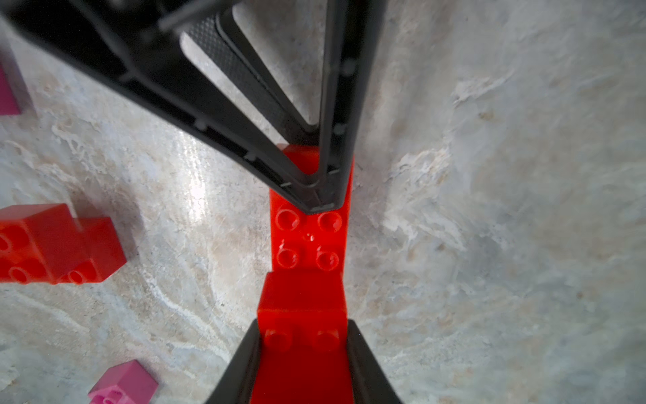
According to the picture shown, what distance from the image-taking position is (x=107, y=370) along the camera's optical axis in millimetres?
185

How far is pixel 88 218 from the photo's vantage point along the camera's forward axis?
13.9cm

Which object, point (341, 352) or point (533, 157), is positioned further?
point (533, 157)

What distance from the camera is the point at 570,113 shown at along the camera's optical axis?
0.107m

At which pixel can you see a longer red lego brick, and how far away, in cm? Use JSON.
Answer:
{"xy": [308, 241], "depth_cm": 8.9}

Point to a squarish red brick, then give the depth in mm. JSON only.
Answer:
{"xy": [302, 301], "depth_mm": 80}

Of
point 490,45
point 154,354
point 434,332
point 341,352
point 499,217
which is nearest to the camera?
point 341,352

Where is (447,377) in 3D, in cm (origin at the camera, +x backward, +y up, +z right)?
(-17.4, -12.6, 10.7)

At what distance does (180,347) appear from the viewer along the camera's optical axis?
17.6 centimetres

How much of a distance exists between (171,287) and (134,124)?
0.328 ft

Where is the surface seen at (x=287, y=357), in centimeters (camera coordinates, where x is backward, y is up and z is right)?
(-7.8, -4.9, -0.7)

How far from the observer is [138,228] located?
0.142 m

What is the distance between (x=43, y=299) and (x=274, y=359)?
0.206 metres

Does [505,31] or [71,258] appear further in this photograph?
[71,258]

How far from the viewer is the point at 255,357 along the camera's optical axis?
2.98 inches

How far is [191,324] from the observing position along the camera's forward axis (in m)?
0.167

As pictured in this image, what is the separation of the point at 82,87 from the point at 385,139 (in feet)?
0.510

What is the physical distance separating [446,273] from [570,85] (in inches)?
4.10

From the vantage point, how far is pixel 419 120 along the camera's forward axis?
11.1 cm
